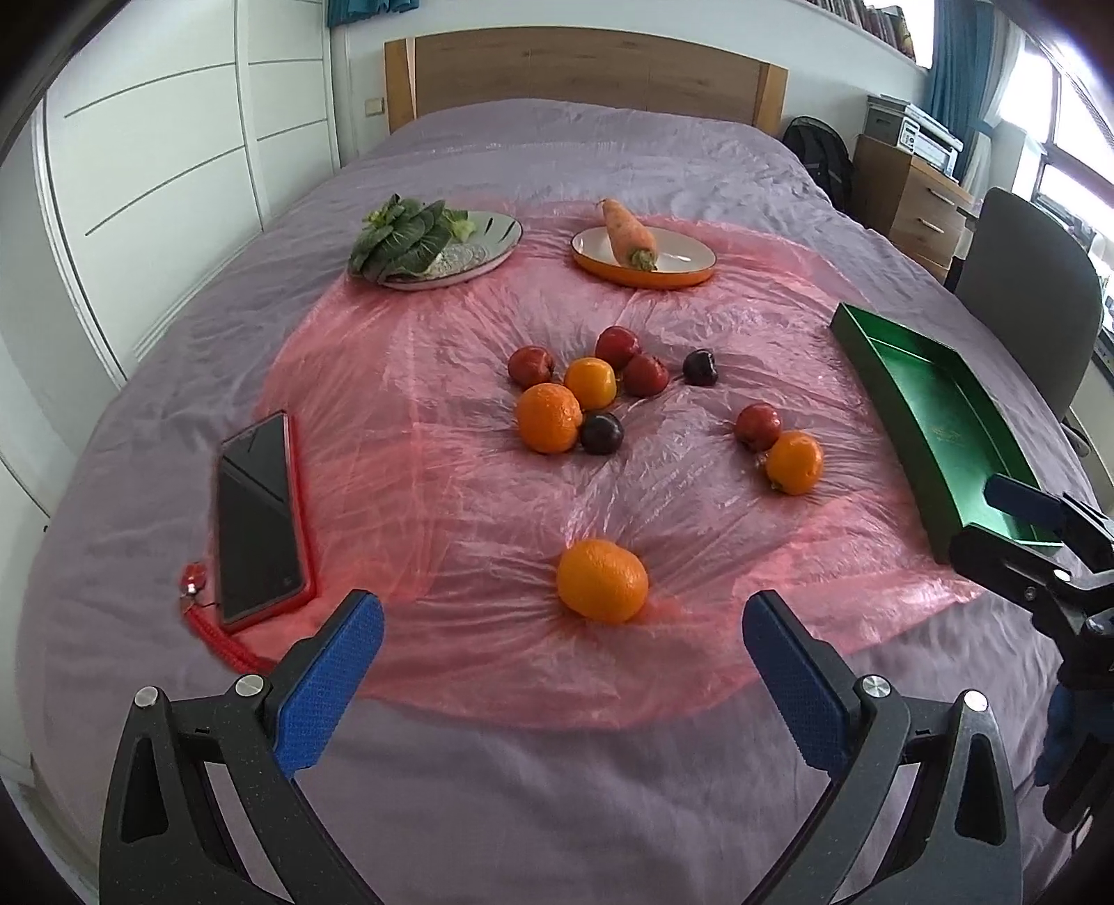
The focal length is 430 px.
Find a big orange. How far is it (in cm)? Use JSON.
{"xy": [601, 579], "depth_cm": 18.9}
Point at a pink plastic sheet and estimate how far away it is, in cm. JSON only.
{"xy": [431, 507], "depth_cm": 22.9}
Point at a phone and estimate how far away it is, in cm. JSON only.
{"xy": [264, 570], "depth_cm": 20.5}
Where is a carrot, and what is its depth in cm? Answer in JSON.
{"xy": [632, 243], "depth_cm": 39.9}
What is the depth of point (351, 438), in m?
0.259
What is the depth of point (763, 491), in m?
0.246
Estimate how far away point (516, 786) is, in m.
0.147
